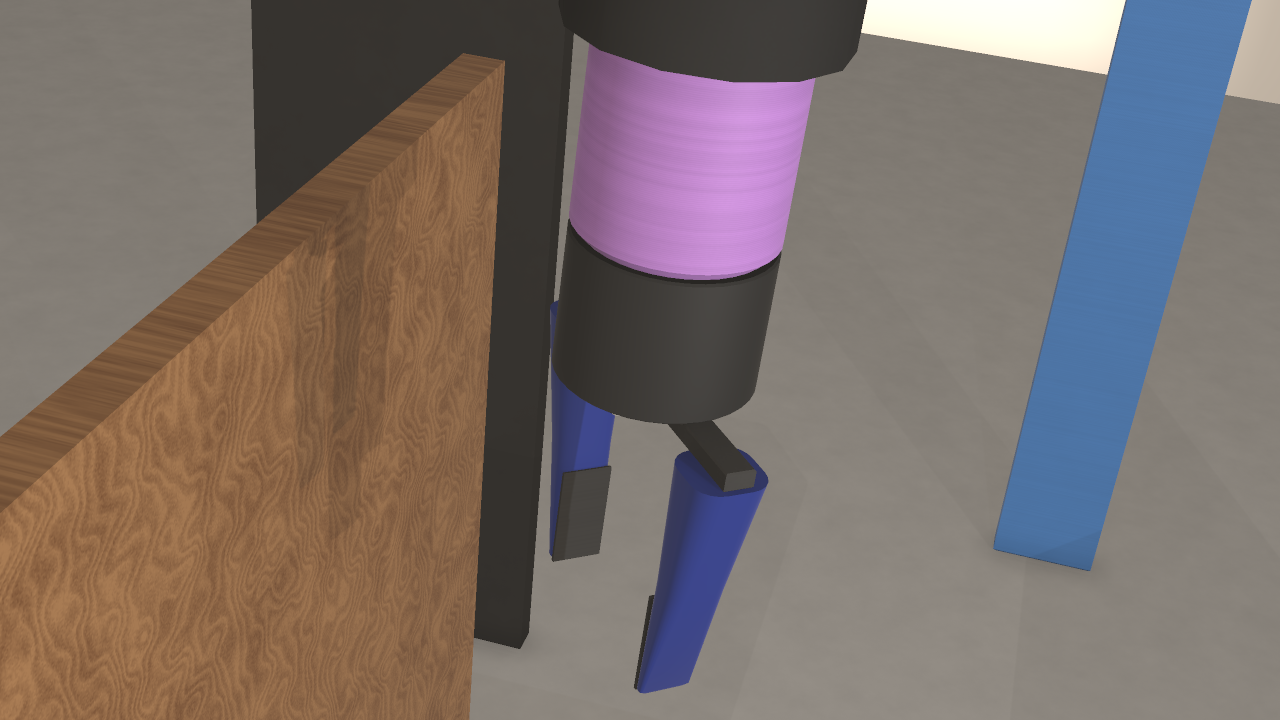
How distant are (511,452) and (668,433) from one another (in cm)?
63.8

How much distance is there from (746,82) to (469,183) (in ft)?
1.09

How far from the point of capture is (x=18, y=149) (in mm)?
3165

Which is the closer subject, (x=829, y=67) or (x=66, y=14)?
(x=829, y=67)

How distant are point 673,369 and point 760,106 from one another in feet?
0.25

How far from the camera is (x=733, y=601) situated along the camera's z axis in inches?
83.73

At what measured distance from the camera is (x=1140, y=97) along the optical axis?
1942 mm

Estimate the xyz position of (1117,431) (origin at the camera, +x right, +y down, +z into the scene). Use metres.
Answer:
(0.631, 0.095, 2.149)

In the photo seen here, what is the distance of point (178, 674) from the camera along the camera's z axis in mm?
527

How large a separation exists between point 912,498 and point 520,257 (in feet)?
2.90

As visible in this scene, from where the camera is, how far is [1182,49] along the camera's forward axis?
1.90 metres

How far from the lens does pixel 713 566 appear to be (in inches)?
17.90

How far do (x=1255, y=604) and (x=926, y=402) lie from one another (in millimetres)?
614

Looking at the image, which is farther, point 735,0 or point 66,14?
point 66,14

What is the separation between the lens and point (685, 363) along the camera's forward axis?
0.44m

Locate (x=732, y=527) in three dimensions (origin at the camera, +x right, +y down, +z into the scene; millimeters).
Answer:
(25, 46, 444)

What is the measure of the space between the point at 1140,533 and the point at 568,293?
2.06 meters

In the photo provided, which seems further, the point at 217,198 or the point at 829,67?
the point at 217,198

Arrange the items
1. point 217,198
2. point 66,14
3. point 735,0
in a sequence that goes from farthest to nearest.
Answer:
point 66,14 > point 217,198 > point 735,0

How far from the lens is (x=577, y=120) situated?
11.735 ft

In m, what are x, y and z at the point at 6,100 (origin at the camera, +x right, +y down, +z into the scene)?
(-1.315, -0.539, 3.375)

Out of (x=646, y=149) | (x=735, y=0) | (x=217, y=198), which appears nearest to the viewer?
(x=735, y=0)

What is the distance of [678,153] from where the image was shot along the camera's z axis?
1.342ft
